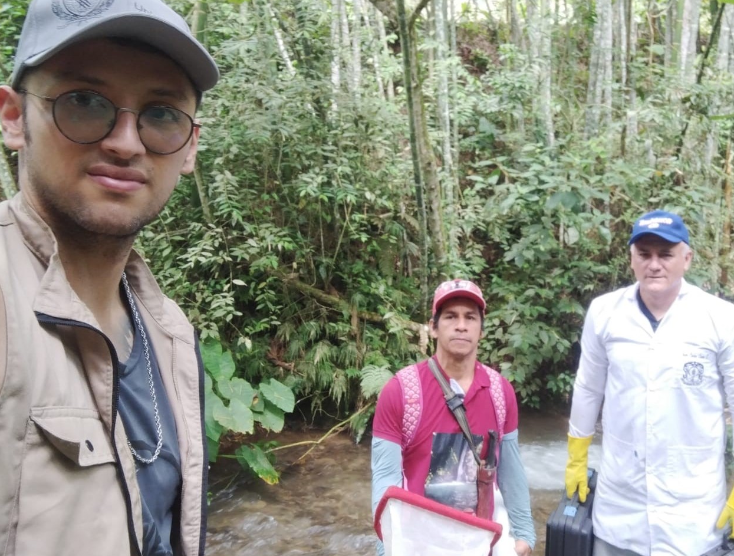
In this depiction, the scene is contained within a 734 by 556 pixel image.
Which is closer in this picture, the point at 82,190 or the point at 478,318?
the point at 82,190

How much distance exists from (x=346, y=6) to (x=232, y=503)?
6.07 meters

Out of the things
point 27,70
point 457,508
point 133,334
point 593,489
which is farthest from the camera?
point 593,489

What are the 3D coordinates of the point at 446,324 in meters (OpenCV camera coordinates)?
(0.32, 0.19, 2.30)

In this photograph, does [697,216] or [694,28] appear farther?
[694,28]

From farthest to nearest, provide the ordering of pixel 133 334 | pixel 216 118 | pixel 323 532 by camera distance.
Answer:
pixel 216 118 > pixel 323 532 > pixel 133 334

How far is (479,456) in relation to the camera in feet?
7.01

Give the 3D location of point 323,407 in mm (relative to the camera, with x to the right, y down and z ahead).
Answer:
(-453, 1364, 5901)

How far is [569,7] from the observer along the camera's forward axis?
9709 millimetres

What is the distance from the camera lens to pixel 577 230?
19.8ft

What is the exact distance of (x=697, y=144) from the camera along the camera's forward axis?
246 inches

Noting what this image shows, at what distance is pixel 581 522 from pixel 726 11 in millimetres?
6448

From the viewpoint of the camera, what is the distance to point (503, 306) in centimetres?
631

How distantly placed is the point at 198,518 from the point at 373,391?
405cm

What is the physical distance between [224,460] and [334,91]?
12.9ft

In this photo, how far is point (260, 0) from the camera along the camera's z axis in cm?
572

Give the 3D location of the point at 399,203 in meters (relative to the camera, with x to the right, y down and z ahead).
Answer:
(0.37, -0.85, 6.38)

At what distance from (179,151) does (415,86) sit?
4.40 meters

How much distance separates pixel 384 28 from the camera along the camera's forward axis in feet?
26.6

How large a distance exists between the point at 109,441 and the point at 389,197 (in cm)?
573

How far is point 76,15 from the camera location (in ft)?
2.90

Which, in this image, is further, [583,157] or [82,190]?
[583,157]

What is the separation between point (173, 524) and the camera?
1.09 meters
